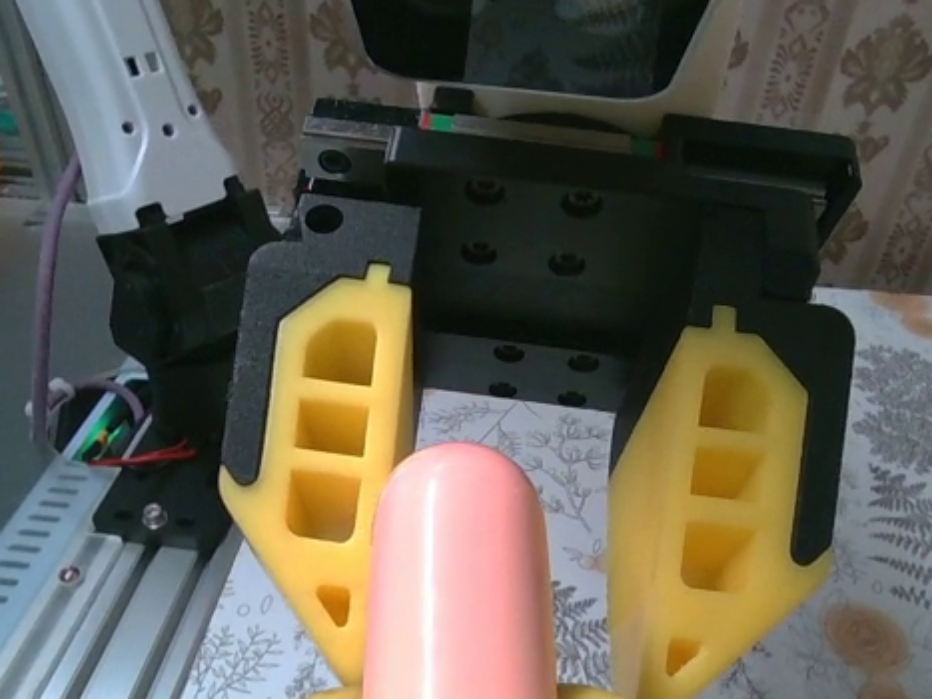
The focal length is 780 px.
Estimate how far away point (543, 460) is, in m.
0.47
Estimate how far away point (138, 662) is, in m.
0.36
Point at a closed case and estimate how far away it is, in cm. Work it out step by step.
Position in the image: (460, 594)
Edge pixels: (363, 680), (554, 675)
Size in pixels = √((554 − 363)² + (680 − 675)²) = 191 px
True size ≈ 2.0 cm
Distance = focal length × true size / size in pixels = 780 × 2.0 / 191 = 8.2 cm
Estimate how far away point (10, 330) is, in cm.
56.7
